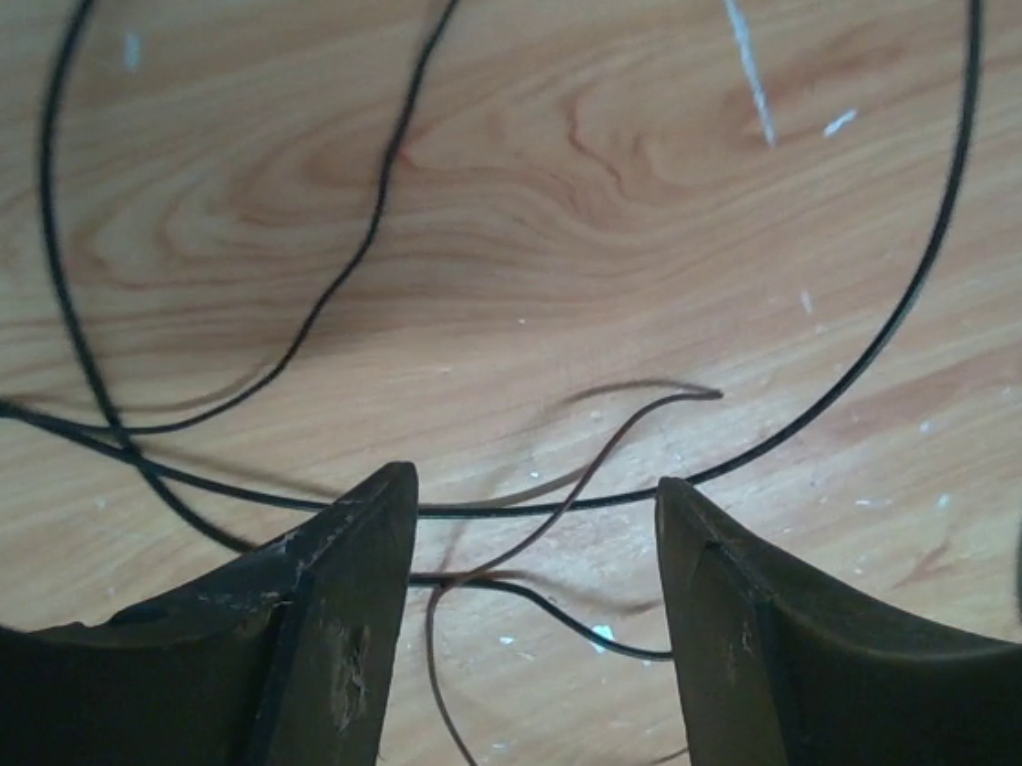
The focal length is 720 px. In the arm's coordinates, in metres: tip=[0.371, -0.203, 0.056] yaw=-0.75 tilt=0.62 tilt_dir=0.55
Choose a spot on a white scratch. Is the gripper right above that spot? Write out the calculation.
White scratch: pixel (746, 52)
Spot straight below the gripper: (504, 423)
Gap right in the picture ≈ 0.058 m
Gap up in the picture ≈ 0.093 m
Picture right, in the arm's axes = (cos(yaw), sin(yaw)) = (cos(-0.75), sin(-0.75)) = (0.732, -0.682)
Picture up, in the arm's axes = (-sin(yaw), cos(yaw)) = (0.682, 0.732)
Move = gap right * picture right + gap up * picture up = 0.058 * (0.732, -0.682) + 0.093 * (0.682, 0.732) = (0.106, 0.029) m
New position = tip + move = (0.371, -0.203) + (0.106, 0.029) = (0.477, -0.174) m
Length of the move = sqrt(0.106^2 + 0.029^2) = 0.110 m
Lined up (within 0.02 m)? 0.110 >= 0.02, so no
